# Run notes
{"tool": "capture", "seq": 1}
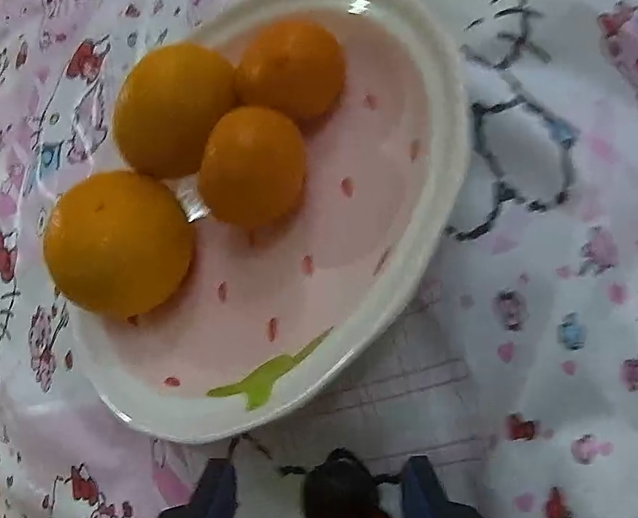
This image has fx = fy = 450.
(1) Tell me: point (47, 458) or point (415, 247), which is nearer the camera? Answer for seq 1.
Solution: Point (415, 247)
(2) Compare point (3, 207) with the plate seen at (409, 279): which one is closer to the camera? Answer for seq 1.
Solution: The plate seen at (409, 279)
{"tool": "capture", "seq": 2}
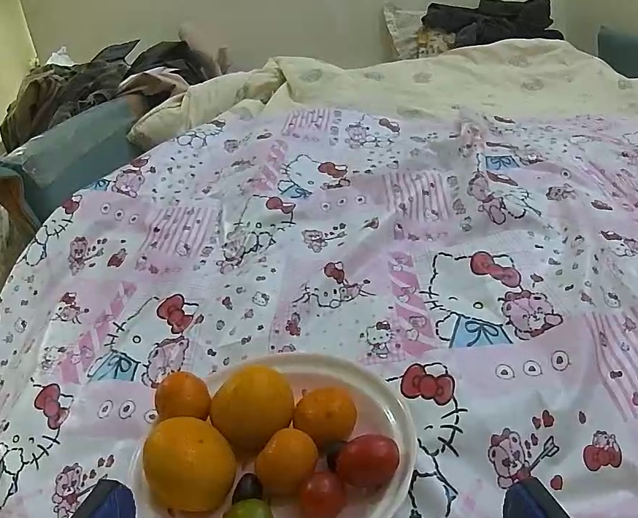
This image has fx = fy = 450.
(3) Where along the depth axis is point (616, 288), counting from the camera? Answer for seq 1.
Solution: 9.7 centimetres
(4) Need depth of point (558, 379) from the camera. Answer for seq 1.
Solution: 10.0 centimetres
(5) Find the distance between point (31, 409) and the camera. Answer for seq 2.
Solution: 32.7 centimetres
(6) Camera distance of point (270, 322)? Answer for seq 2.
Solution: 40.6 centimetres
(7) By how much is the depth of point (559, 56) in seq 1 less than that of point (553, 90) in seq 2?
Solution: 85.0 centimetres
